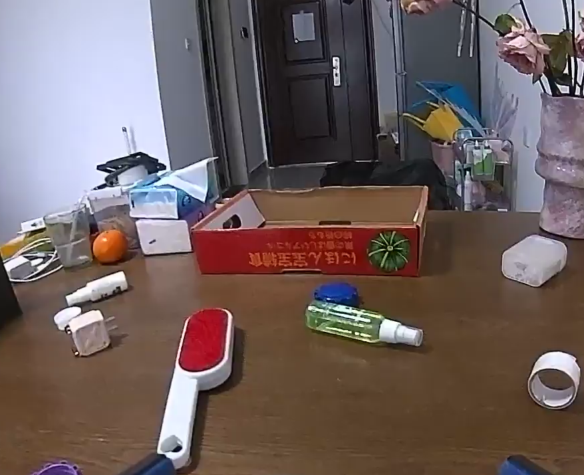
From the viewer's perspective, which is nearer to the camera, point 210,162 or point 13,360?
point 13,360

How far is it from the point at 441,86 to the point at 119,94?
1974 millimetres

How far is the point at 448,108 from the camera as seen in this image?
2.791 m

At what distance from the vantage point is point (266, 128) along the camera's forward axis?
16.867ft

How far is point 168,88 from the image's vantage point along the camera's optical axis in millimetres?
3108

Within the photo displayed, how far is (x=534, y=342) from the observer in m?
0.469

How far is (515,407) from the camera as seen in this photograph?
0.379 meters

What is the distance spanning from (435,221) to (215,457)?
61.5 cm

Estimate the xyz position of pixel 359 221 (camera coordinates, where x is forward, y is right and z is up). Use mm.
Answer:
(877, 119, 30)

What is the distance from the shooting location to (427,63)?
307.5cm

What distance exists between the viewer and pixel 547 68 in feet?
2.164

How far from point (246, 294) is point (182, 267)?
17.3 cm

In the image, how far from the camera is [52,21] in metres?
2.873

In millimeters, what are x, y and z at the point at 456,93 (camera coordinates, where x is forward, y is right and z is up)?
(2703, 916, 864)

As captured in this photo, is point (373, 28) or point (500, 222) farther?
point (373, 28)

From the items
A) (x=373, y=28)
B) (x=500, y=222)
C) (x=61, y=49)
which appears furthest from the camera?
(x=373, y=28)

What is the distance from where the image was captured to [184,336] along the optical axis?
20.12 inches

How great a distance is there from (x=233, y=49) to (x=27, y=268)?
3.892 metres

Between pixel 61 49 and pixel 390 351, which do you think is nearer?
pixel 390 351

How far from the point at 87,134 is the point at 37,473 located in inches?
123.76

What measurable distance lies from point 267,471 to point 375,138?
4875 millimetres

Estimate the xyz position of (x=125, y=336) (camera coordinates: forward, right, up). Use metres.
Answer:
(0.589, -0.209, -0.115)

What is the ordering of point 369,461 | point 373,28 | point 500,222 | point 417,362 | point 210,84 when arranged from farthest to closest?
point 373,28 → point 210,84 → point 500,222 → point 417,362 → point 369,461
